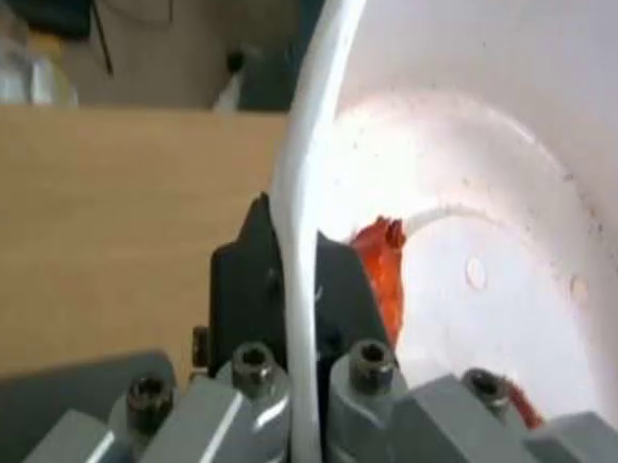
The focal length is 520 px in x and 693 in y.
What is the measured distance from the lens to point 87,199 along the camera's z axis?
1.674 ft

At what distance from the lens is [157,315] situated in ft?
1.571

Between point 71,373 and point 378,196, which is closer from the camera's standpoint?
point 378,196

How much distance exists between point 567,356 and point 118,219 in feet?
1.362

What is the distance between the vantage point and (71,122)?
55.2 centimetres

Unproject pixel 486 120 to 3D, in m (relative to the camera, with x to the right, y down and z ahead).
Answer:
(0.078, -0.037, 0.242)

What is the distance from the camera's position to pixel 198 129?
647 mm

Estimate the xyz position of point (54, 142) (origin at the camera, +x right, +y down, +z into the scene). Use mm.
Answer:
(-277, -73, 529)

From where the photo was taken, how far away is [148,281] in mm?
493

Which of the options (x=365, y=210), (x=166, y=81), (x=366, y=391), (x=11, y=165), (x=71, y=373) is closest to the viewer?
(x=366, y=391)

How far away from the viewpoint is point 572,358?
242mm

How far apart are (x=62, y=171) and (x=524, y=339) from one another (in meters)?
0.455

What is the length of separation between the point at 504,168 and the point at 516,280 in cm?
3.8

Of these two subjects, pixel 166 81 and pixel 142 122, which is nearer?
pixel 142 122

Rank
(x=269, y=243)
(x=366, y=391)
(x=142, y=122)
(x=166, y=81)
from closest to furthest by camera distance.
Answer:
(x=366, y=391), (x=269, y=243), (x=142, y=122), (x=166, y=81)

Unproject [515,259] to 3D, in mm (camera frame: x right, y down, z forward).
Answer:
(89, 9, 240)

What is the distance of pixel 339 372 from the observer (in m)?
0.107

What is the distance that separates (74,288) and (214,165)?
0.224m

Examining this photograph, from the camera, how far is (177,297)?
49.9 centimetres

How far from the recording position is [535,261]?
0.243m

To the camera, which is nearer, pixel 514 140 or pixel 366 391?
pixel 366 391

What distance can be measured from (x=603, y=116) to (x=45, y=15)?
6.010 ft

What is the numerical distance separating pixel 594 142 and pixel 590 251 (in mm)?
36
